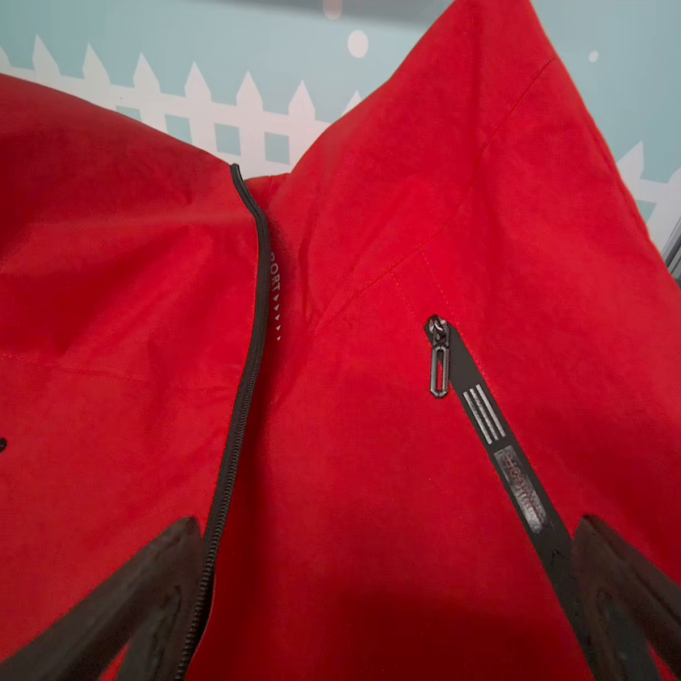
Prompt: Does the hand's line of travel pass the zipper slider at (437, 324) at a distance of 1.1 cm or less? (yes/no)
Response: No

